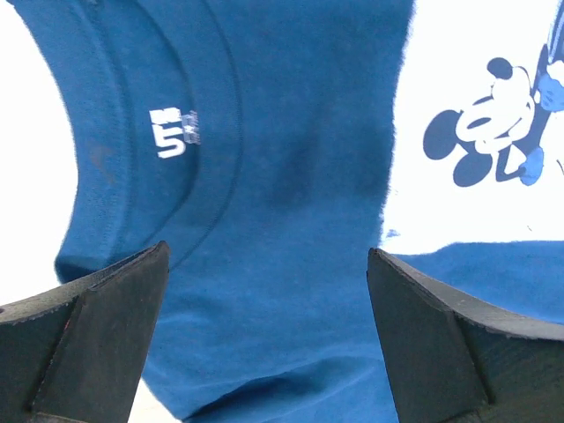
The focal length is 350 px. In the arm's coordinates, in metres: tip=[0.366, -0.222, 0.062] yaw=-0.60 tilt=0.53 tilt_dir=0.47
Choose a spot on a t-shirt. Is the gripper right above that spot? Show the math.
T-shirt: pixel (238, 123)
Where the gripper would land: (248, 213)
Offset right in the image ≈ -0.004 m
Offset up in the image ≈ 0.048 m
Image right, in the arm's axes = (cos(yaw), sin(yaw)) = (cos(-0.60), sin(-0.60)) = (0.825, -0.565)
Image up, in the arm's axes = (-sin(yaw), cos(yaw)) = (0.565, 0.825)
Move = offset right × image right + offset up × image up = -0.004 × (0.825, -0.565) + 0.048 × (0.565, 0.825) = (0.024, 0.042) m
Target = tip + move = (0.366, -0.222) + (0.024, 0.042) = (0.390, -0.180) m
Length of the move = √(0.024² + 0.042²) = 0.048 m
Lined up (within 0.02 m)? 0.048 ≥ 0.02, so no
